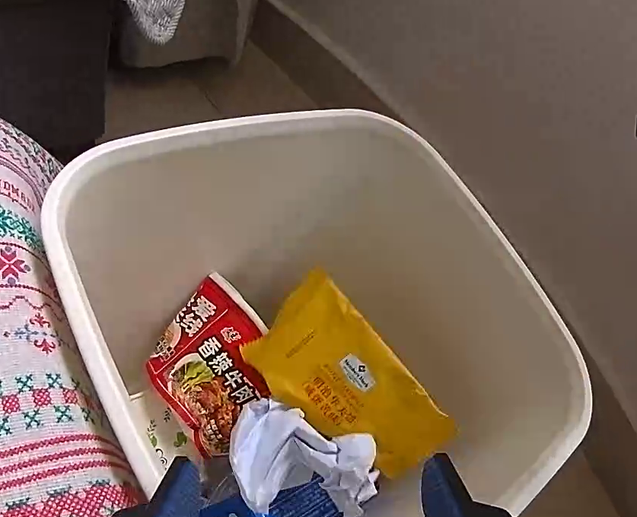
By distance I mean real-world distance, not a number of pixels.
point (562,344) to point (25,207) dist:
10.9 in
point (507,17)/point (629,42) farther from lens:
Point (507,17)
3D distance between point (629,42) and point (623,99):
2.5 in
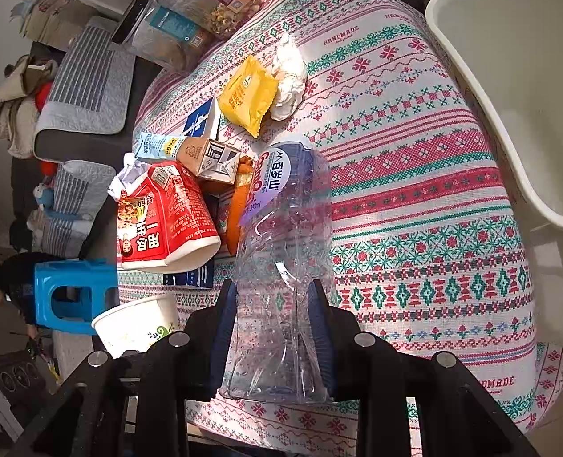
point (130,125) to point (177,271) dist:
32.8 in
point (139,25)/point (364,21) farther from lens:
Point (139,25)
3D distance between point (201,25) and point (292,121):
9.8 in
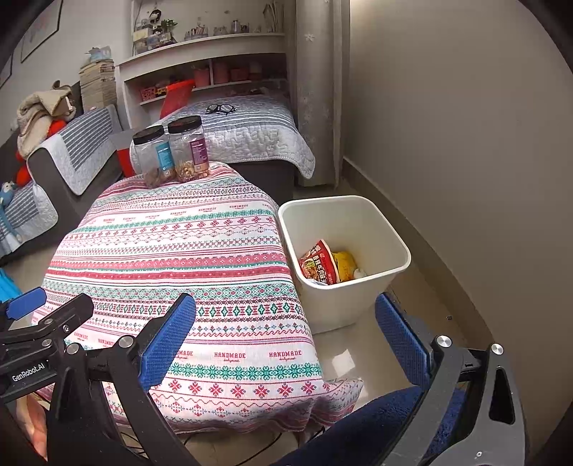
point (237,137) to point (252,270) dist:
16.5 in
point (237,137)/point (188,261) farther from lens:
Point (237,137)
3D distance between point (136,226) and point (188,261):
7.6 in
